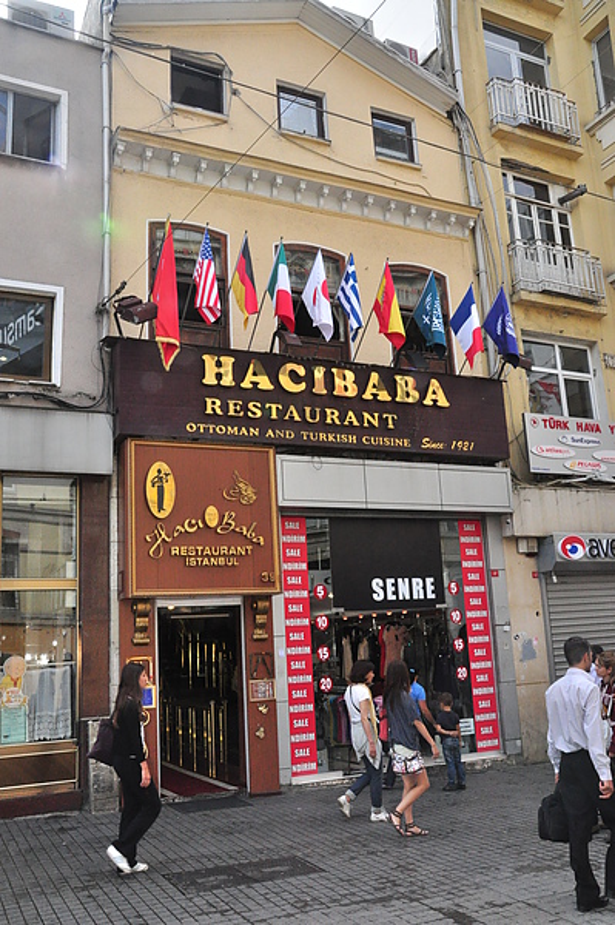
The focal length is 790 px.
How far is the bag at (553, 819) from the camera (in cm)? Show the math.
Edge pixels: (555, 787), (559, 843)
Physical span ≈ 41.2 cm
Span in pixels = √((559 − 555)² + (843 − 787)²) = 56 px
Distance from the camera = focal length × physical span / span in pixels = 790 × 41.2 / 56 = 581.2 cm
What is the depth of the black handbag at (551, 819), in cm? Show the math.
Edge pixels: (555, 787), (559, 843)
Physical span ≈ 41.2 cm
Span in pixels = √((559 − 555)² + (843 − 787)²) = 56 px
Distance from the camera = focal length × physical span / span in pixels = 790 × 41.2 / 56 = 581.2 cm
